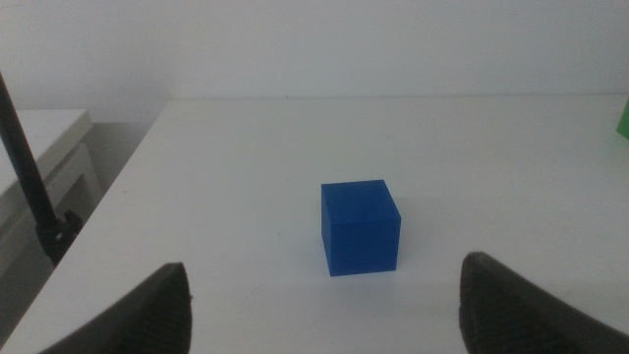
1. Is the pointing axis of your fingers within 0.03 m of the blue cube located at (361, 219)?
no
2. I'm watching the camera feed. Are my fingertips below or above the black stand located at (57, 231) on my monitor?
The fingertips appear below the black stand located at (57, 231) in the photo.
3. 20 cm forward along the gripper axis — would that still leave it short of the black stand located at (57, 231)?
yes
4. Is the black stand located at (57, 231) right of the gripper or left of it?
The black stand located at (57, 231)? left.
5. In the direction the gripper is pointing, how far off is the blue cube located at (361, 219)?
The blue cube located at (361, 219) is 0.176 m ahead.
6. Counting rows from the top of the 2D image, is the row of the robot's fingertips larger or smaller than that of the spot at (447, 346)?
The row number is smaller for the robot's fingertips.
